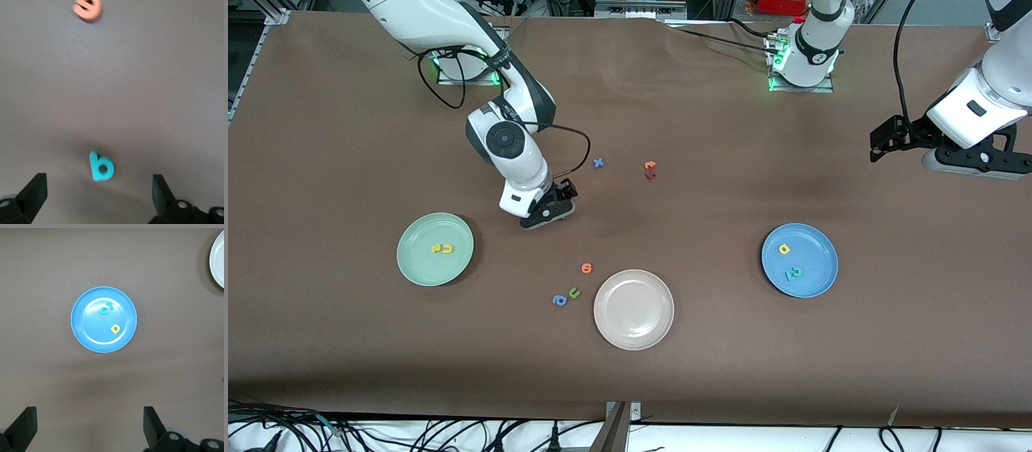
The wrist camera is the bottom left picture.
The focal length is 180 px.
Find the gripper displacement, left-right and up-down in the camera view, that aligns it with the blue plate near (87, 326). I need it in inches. 1.4 in left and 3.0 in up should do it.
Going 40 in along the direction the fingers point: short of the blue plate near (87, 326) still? No.
